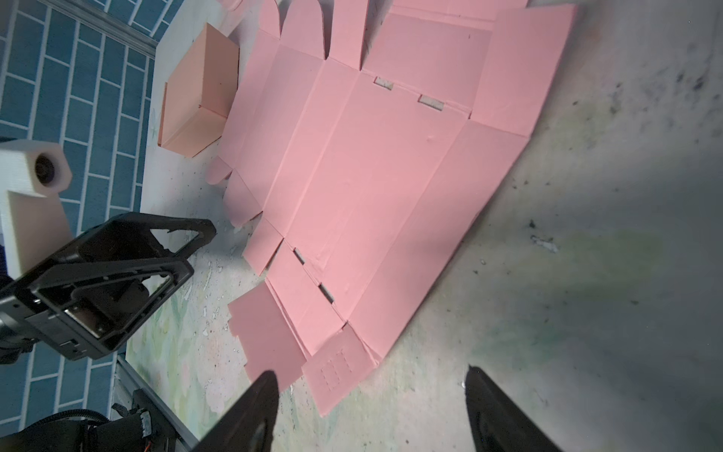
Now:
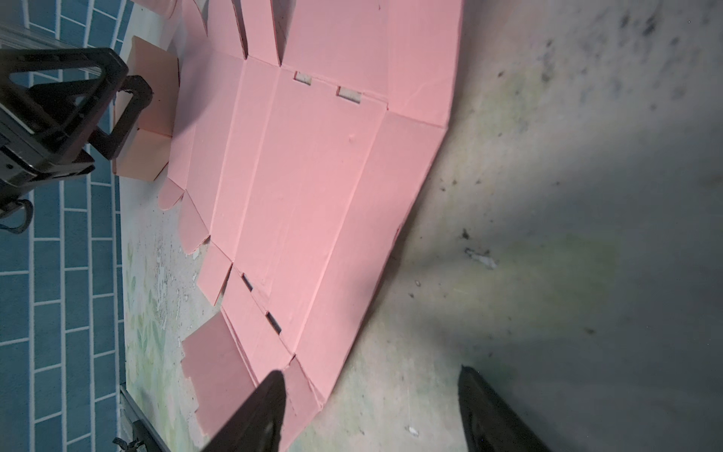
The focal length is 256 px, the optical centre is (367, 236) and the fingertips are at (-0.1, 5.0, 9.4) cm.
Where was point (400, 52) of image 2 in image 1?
[495, 75]
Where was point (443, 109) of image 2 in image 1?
[529, 123]
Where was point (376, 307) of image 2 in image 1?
[440, 281]
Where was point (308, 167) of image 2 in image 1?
[381, 159]
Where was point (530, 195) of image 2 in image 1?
[592, 197]
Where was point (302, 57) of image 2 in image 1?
[386, 66]
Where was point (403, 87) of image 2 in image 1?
[490, 102]
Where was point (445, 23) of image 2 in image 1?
[543, 59]
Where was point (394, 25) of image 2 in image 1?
[493, 53]
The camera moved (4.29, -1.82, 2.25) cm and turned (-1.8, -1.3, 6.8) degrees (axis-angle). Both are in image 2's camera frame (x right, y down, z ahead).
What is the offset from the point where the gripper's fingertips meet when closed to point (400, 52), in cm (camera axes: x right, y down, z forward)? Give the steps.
Same point in image 1: (495, 75)
Lens distortion: small
Corrected for the turn = (495, 75) rotated by (1.8, 1.3, -6.8) degrees = (484, 47)
Shift in x = 484 - 400 = 84 px
Pixels from centre = 484 - 367 = 117 px
Depth = (focal length × move right - pixels from centre × move ahead) / shift = (256 × 4.29 - 117 × 2.25) / 84 = (1098.24 - 263.25) / 84 = 834.99 / 84 = 9.9 cm
Right of the camera ≈ 1.3 cm
Down from the camera ≈ -6.7 cm
Offset = (right, down, depth) - fingertips = (1.3, -6.7, 9.9) - (-0.1, 5.0, 9.4) = (1.4, -11.7, 0.5) cm
Between the fingers? no
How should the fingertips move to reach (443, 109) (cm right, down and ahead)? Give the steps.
Same point in image 1: (529, 123)
Lens distortion: small
Corrected for the turn = (529, 123) rotated by (1.8, 1.3, -6.8) degrees = (524, 92)
Shift in x = 524 - 443 = 81 px
Pixels from centre = 524 - 367 = 157 px
Depth = (focal length × move right - pixels from centre × move ahead) / shift = (256 × 4.29 - 157 × 2.25) / 81 = (1098.24 - 353.25) / 81 = 744.99 / 81 = 9.2 cm
Right of the camera ≈ 2.7 cm
Down from the camera ≈ -4.3 cm
Offset = (right, down, depth) - fingertips = (2.7, -4.3, 9.2) - (-0.1, 5.0, 9.4) = (2.8, -9.3, -0.2) cm
Between the fingers? no
